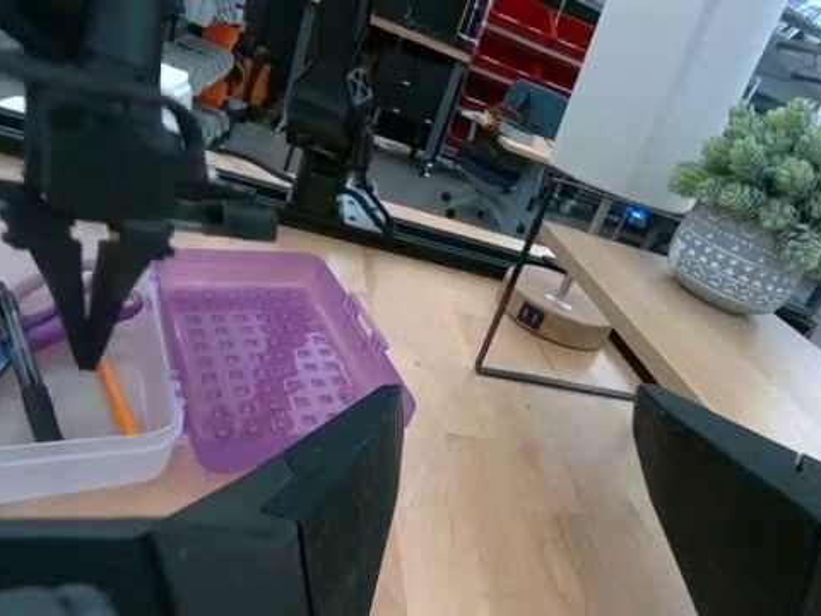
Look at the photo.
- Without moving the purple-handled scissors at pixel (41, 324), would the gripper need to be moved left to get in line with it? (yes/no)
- Yes.
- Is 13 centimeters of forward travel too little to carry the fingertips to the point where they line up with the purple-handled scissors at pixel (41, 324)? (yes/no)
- Yes.
